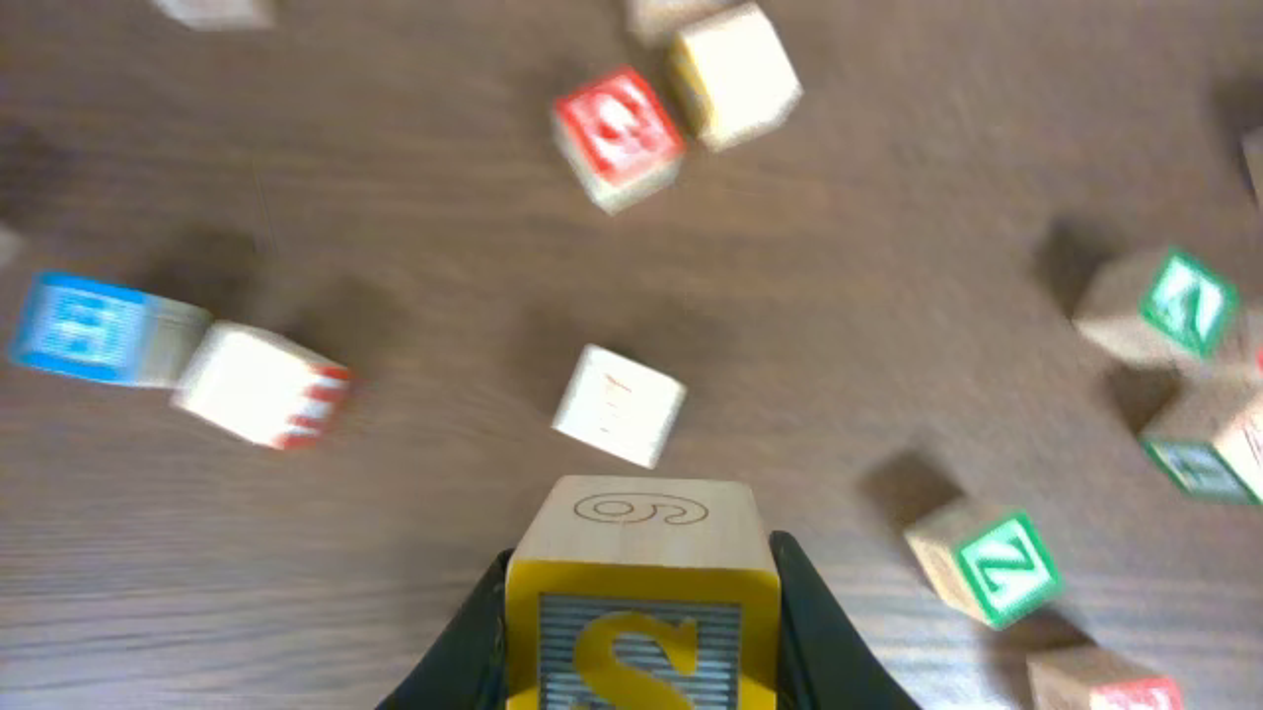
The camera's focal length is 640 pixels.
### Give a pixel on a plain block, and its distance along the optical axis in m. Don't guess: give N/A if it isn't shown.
(616,403), 0.210 m

